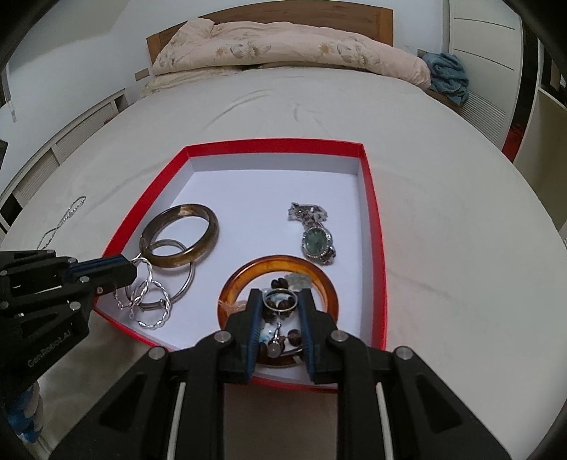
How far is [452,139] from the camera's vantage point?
1.030ft

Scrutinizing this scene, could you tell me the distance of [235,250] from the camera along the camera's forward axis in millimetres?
171

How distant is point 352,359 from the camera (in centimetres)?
6.2

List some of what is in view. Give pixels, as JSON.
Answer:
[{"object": "small silver ring", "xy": [280, 299]}, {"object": "amber bangle", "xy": [248, 280]}]

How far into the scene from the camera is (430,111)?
43.8 cm

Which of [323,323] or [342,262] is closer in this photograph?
[323,323]

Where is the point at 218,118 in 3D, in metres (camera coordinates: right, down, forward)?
(-0.131, -0.253, 0.395)

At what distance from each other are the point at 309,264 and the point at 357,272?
3.5 cm

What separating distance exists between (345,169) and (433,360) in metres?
0.19

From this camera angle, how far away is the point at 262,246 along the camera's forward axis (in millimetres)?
171

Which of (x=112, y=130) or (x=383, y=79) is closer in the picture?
(x=112, y=130)

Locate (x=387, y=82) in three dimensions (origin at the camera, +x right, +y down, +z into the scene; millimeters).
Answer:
(457, -670, 671)

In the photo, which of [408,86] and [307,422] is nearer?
[307,422]

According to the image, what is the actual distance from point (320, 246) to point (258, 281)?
50 millimetres

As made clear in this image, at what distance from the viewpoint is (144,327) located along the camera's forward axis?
133mm

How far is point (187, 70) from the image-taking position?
941 millimetres

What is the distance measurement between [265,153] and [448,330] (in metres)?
0.24

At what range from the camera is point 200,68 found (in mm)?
932
